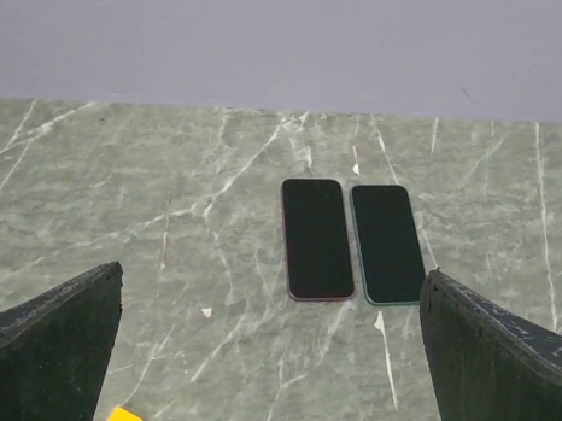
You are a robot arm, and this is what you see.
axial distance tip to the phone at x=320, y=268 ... 22.8 centimeters
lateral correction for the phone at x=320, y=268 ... right
